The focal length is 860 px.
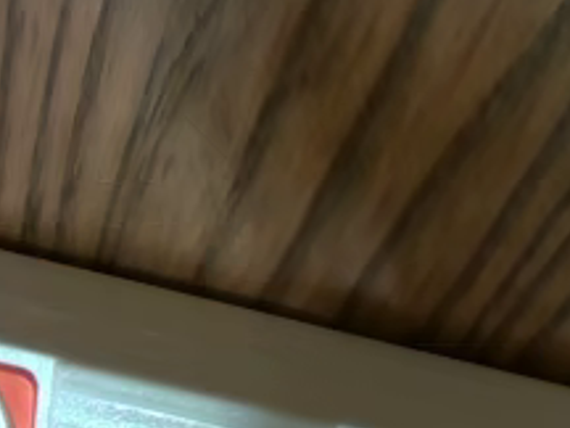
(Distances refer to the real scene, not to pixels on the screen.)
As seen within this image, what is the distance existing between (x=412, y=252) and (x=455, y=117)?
0.064 ft

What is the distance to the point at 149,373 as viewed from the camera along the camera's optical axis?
10.5 cm

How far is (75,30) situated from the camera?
10.4cm

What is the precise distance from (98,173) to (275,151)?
24 millimetres

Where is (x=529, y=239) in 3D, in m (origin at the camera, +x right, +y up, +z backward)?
(0.030, -0.003, -0.103)

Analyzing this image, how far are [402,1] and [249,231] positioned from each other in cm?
3.6

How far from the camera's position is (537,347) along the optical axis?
0.367 ft

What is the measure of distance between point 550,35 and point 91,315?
0.214 feet

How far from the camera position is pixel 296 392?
0.10m

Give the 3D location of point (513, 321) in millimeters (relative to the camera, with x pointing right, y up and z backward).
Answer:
(30, -14, -110)

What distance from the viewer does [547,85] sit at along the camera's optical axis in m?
0.09

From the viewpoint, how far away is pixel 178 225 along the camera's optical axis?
4.53 inches

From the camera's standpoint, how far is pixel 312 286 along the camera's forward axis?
0.12 m

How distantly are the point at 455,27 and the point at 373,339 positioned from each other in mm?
45

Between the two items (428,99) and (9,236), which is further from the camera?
(9,236)

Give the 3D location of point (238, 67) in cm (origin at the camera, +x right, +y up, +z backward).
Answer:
(-0.5, 1.6, -10.1)

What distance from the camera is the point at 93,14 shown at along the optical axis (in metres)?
0.10

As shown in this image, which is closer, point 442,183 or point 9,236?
point 442,183

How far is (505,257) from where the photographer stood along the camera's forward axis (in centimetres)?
10.5

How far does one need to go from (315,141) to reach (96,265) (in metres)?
0.04
